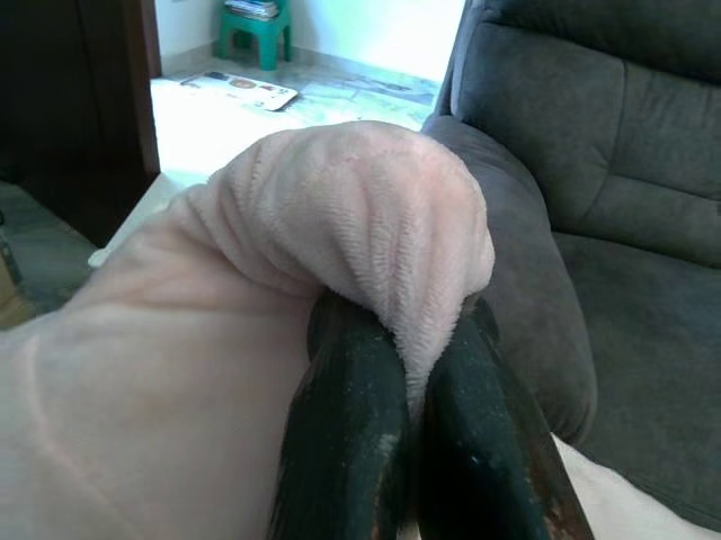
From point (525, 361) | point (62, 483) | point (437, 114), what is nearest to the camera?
point (62, 483)

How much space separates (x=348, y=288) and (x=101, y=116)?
3.498 feet

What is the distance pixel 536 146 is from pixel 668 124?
0.236m

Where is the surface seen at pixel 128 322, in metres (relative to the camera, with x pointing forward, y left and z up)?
(0.111, 0.057, -0.014)

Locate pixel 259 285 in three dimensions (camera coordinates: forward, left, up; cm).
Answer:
(11.1, 2.5, -0.4)

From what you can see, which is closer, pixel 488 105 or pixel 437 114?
pixel 488 105

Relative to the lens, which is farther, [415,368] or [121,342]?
[121,342]

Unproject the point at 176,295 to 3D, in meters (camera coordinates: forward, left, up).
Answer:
(0.113, 0.047, -0.007)

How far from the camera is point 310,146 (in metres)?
0.086

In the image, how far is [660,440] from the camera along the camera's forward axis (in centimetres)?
52.9

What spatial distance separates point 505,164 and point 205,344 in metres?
0.759

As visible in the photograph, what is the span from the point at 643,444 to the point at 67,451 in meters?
0.603

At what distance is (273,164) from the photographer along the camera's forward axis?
9.4 centimetres

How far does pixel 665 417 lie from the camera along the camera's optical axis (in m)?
0.545

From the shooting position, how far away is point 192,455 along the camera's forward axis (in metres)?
0.097

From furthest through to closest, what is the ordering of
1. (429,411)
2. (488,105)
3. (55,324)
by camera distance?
(488,105), (55,324), (429,411)

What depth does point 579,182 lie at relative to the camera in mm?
846

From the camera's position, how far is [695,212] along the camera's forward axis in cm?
85.2

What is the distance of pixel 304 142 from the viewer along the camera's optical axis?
0.089m

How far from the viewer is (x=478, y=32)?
84.2cm

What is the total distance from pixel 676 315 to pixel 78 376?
0.798 meters

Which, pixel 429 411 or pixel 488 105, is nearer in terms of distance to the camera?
pixel 429 411

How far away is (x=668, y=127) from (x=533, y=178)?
251 mm
